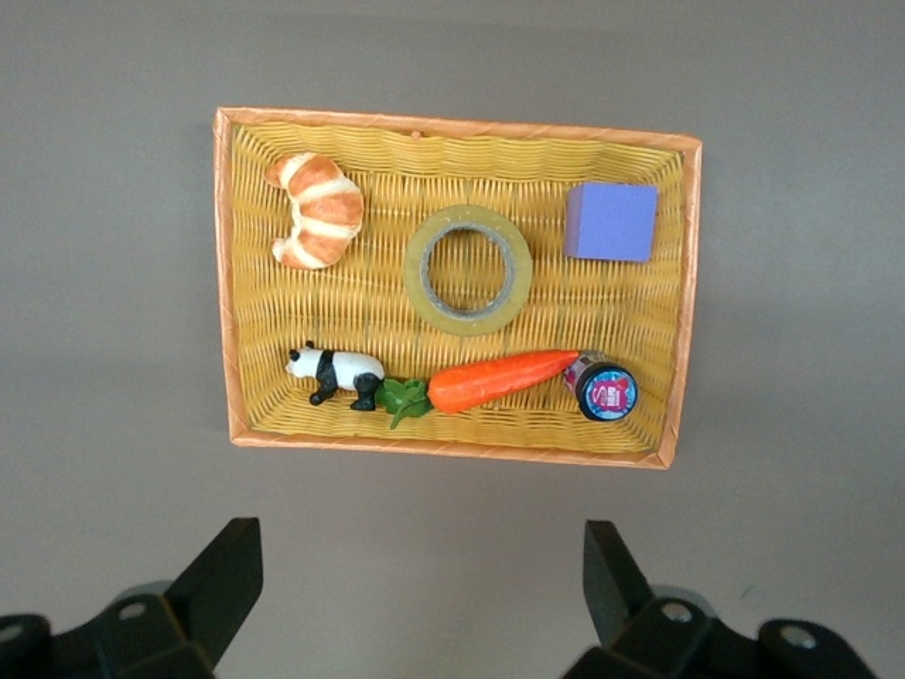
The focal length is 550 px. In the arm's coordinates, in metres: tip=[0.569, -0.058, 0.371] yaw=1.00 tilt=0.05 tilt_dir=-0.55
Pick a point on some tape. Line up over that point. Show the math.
Tape: pixel (460, 218)
Spot straight below the gripper: (446, 358)
Error right in the image ~ 0.015 m
Error up in the image ~ 0.127 m
Image right, in the arm's axes = (cos(yaw), sin(yaw)) = (cos(1.00), sin(1.00)) = (0.540, 0.841)
Image up, in the arm's axes = (-sin(yaw), cos(yaw)) = (-0.841, 0.540)
Move = error right * image right + error up * image up = 0.015 * (0.540, 0.841) + 0.127 * (-0.841, 0.540) = (-0.099, 0.081) m
Goal = tip + move = (0.569, -0.058) + (-0.099, 0.081) = (0.470, 0.023) m
Distance to move = sqrt((-0.099)**2 + 0.081**2) = 0.128 m
Lined up to begin with (within 0.02 m)? 0.128 >= 0.02, so no
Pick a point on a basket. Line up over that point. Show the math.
Basket: pixel (416, 166)
Spot straight below the gripper: (446, 358)
Error right in the image ~ -0.023 m
Error up in the image ~ 0.177 m
Image right, in the arm's axes = (cos(yaw), sin(yaw)) = (cos(1.00), sin(1.00)) = (0.540, 0.841)
Image up, in the arm's axes = (-sin(yaw), cos(yaw)) = (-0.841, 0.540)
Move = error right * image right + error up * image up = -0.023 * (0.540, 0.841) + 0.177 * (-0.841, 0.540) = (-0.161, 0.076) m
Goal = tip + move = (0.569, -0.058) + (-0.161, 0.076) = (0.408, 0.018) m
Distance to move = sqrt((-0.161)**2 + 0.076**2) = 0.178 m
Lined up to begin with (within 0.02 m)? 0.178 >= 0.02, so no
